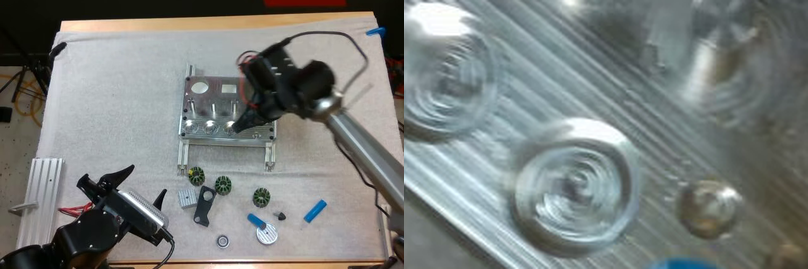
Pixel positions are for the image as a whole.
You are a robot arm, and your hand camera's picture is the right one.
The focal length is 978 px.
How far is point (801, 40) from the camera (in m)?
0.28
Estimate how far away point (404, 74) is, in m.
0.28
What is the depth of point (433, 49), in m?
0.28
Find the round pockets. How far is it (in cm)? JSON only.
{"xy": [438, 74], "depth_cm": 28.5}
